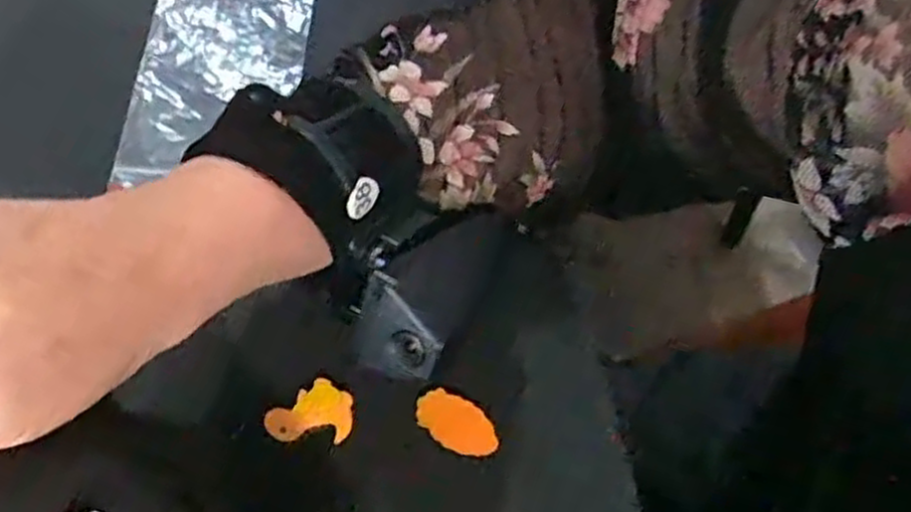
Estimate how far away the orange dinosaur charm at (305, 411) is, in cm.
28.6
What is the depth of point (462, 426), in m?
0.281
